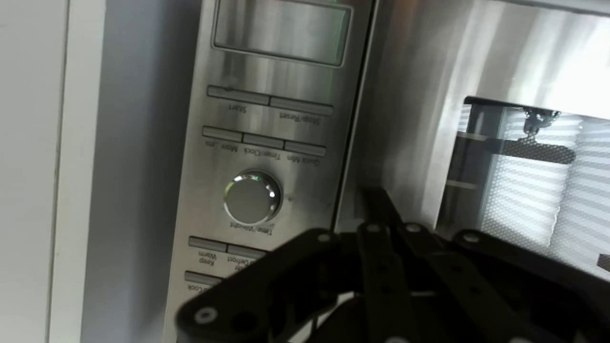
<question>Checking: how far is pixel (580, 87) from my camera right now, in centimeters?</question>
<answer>17</answer>
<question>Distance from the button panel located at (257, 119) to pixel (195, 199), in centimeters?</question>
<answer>6</answer>
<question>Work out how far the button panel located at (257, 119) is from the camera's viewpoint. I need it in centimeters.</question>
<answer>19</answer>
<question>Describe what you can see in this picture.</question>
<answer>Your black gripper is in front of a silver microwave that appears upside down, with its control panel of buttons, a round knob and a blank display on the left and its shiny, reflective door on the right.</answer>
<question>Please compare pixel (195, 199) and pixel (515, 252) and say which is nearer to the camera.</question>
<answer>pixel (515, 252)</answer>
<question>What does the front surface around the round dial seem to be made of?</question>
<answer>It seems to be made of brushed metal, like stainless steel.</answer>
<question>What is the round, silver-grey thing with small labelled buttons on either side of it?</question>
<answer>A control knob</answer>
